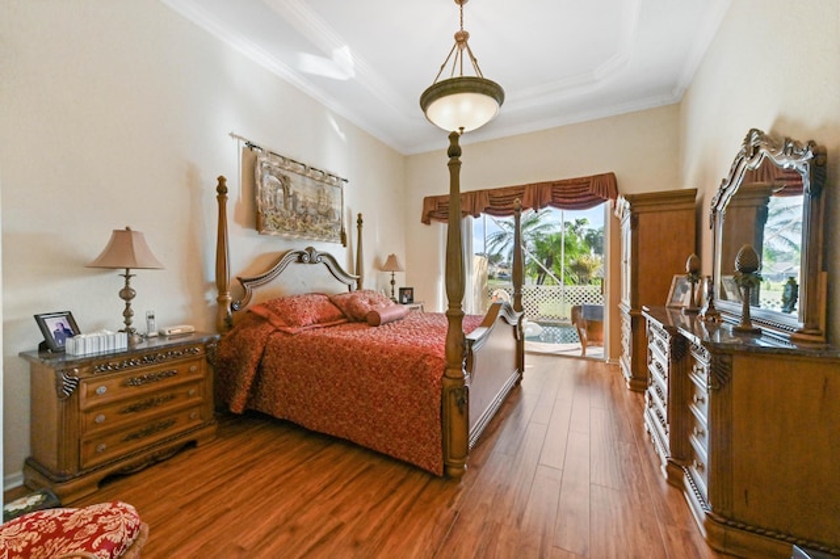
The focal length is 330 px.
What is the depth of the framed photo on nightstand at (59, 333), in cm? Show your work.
Edge pixels: (45, 312), (62, 351)
Physical span ≈ 23.0 cm
Span in pixels = sqrt((62 - 45)^2 + (351 - 312)^2) = 43 px
Depth = focal length * physical span / span in pixels = 330 * 23.0 / 43 = 176.5 cm
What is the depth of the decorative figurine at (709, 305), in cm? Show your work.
Edge pixels: (706, 276), (715, 323)
Physical span ≈ 28.2 cm
Span in pixels = sqrt((715 - 706)^2 + (323 - 276)^2) = 48 px
Depth = focal length * physical span / span in pixels = 330 * 28.2 / 48 = 193.9 cm
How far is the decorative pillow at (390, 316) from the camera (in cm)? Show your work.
Edge pixels: (366, 321), (409, 308)
Physical span ≈ 41.4 cm
Span in pixels = sqrt((409 - 366)^2 + (321 - 308)^2) = 45 px
Depth = focal length * physical span / span in pixels = 330 * 41.4 / 45 = 303.6 cm
